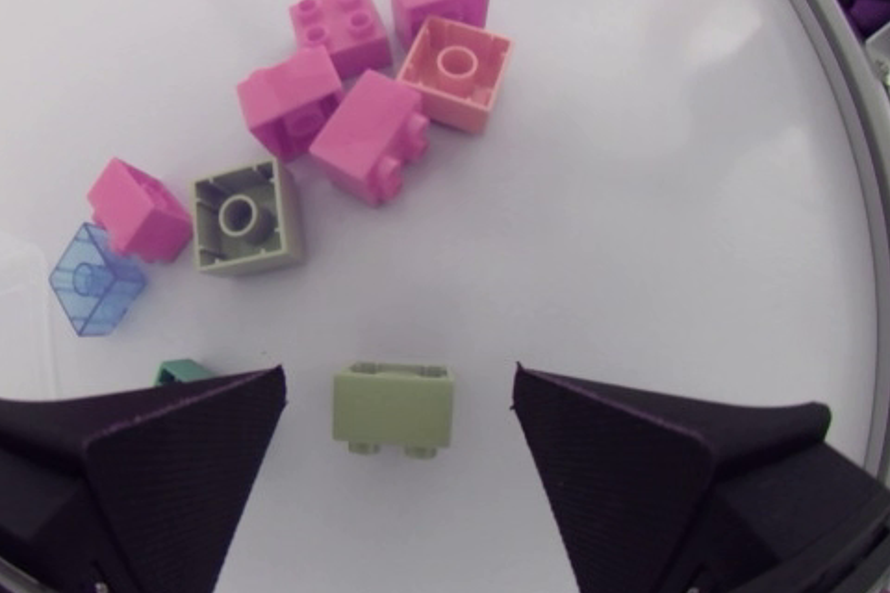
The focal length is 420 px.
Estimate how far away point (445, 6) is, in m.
0.12
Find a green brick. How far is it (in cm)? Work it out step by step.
Location: (392, 399)
Edge pixels: (334, 406), (451, 412)
Span in the image = sqrt((451 - 334)**2 + (412 - 406)**2) = 117 px
Real span ~ 3.0 cm
Distance = focal length * real span / span in the image = 420 * 3.0 / 117 = 10.8 cm
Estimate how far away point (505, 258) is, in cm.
13.7
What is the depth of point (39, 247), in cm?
15.4
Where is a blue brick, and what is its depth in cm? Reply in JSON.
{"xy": [95, 278], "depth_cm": 12.7}
